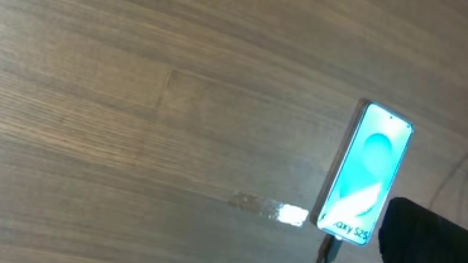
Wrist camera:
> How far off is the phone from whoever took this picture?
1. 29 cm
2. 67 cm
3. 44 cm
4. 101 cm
3.
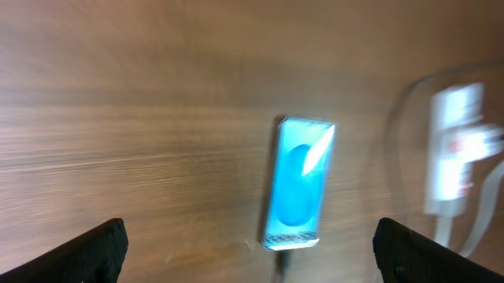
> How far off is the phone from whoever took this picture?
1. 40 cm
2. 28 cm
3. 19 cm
2.
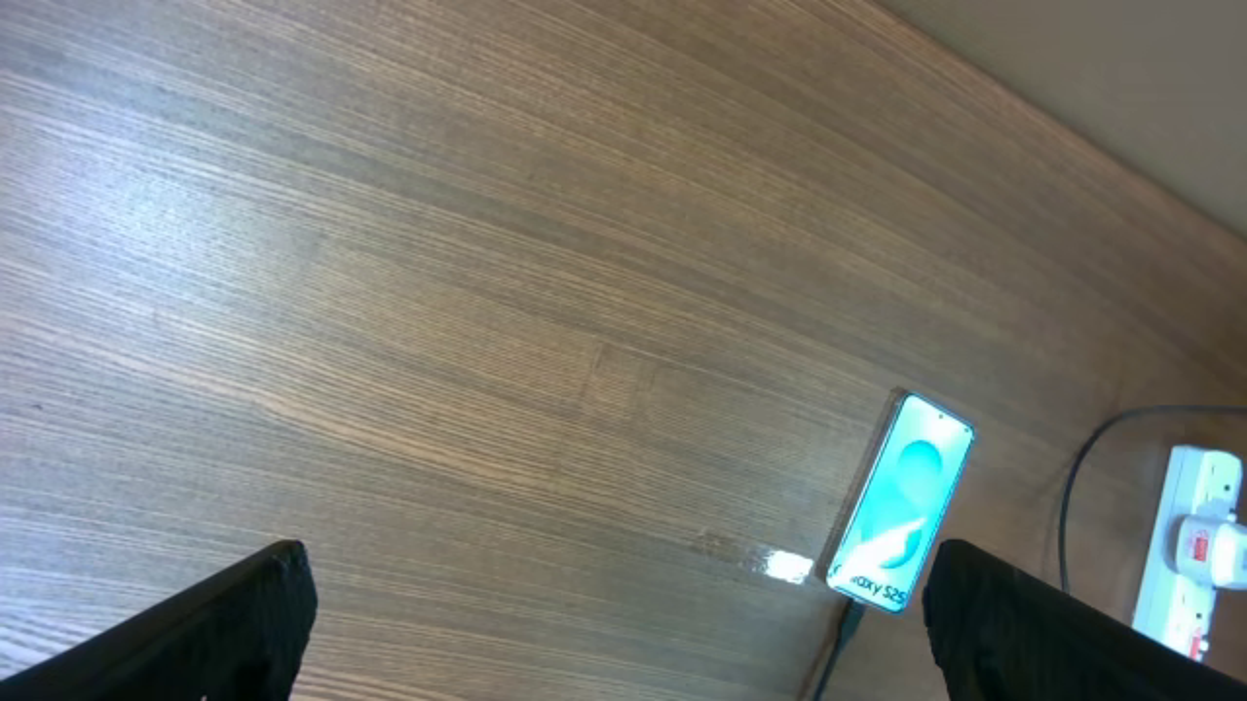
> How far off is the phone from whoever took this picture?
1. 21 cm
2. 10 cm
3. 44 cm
3.
